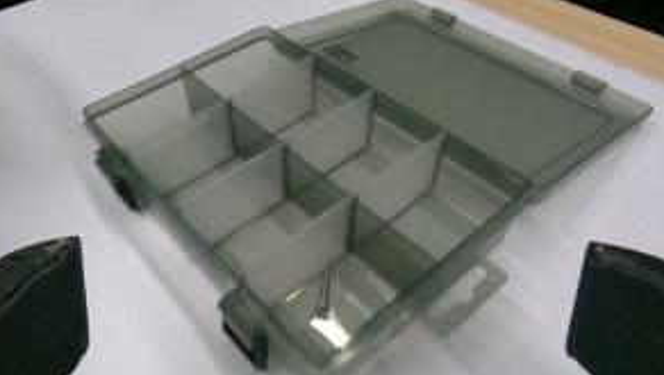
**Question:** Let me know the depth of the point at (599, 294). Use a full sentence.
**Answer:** From where the picture was taken, the point at (599, 294) is about 0.084 metres away.

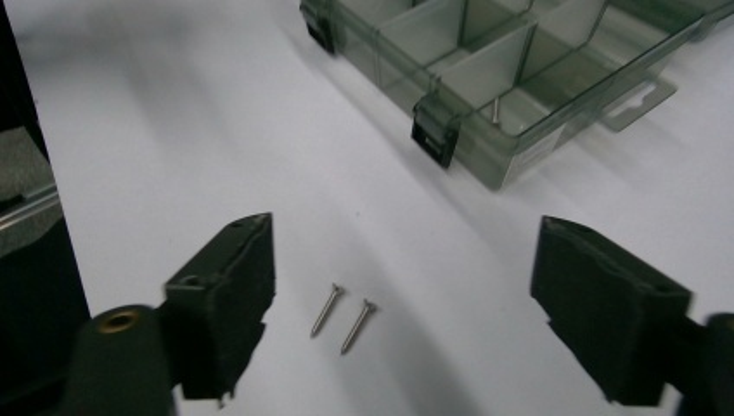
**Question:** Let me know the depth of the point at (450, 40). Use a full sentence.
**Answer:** From where the picture was taken, the point at (450, 40) is about 0.231 metres away.

